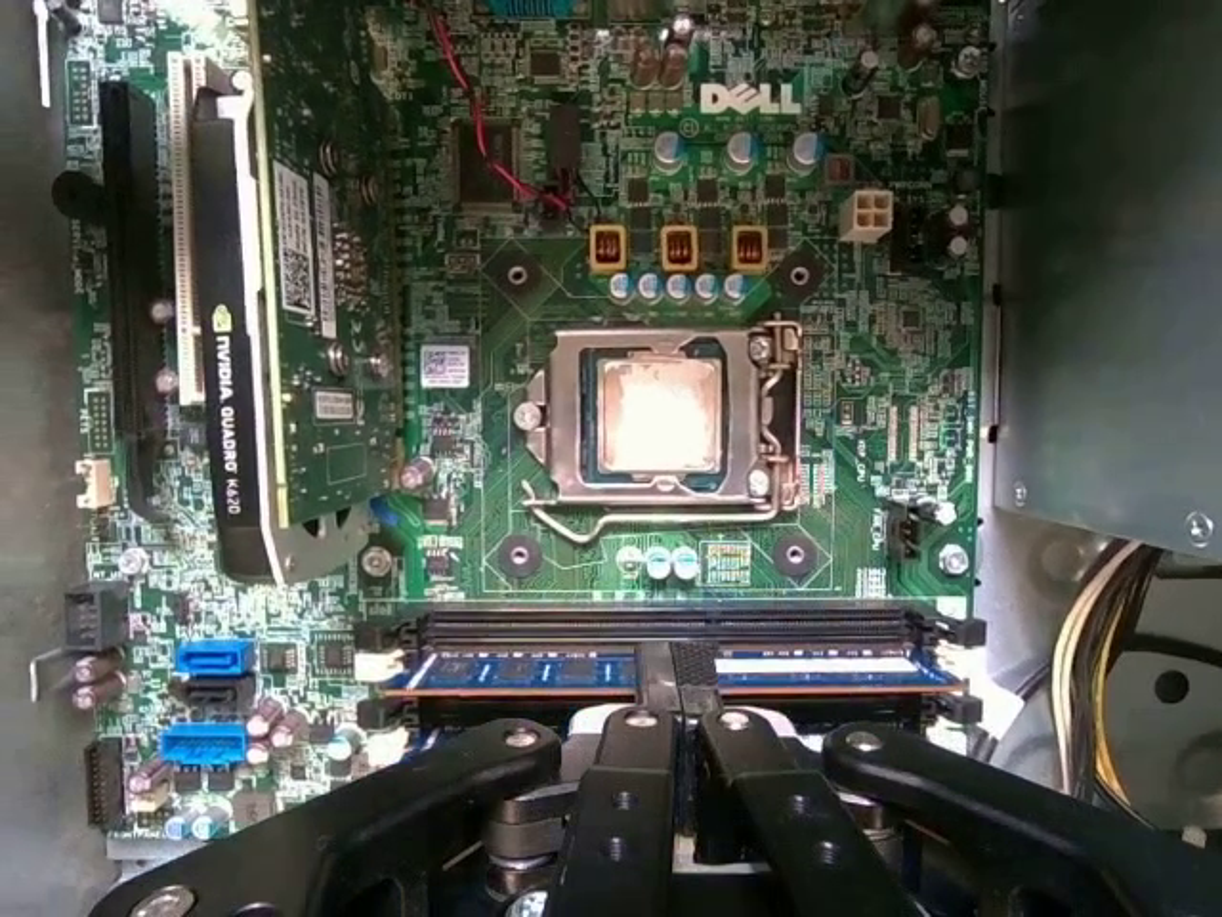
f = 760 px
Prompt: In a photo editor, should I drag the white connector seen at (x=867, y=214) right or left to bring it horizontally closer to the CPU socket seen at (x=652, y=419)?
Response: left

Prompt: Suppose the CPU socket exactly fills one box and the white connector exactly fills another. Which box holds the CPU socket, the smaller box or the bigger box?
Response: the bigger box

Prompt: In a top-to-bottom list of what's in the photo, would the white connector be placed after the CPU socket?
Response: no

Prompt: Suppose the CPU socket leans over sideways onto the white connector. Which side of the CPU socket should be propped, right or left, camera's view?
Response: right

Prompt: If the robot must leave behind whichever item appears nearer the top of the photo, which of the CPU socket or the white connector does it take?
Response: the CPU socket

